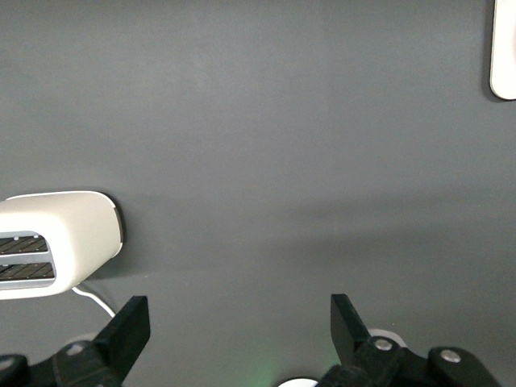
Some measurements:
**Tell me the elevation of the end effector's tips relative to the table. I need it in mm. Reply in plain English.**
The tool tip's height over the table is 419mm.

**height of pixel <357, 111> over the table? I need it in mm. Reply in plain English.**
Relative to the table, the height of pixel <357, 111> is 0mm.

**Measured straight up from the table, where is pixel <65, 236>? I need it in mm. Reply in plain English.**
Relative to the table, the height of pixel <65, 236> is 153mm.

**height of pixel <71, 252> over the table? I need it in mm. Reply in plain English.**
Measured up from the table, pixel <71, 252> is at 154mm.

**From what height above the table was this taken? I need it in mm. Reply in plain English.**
The camera is 565mm above the table.

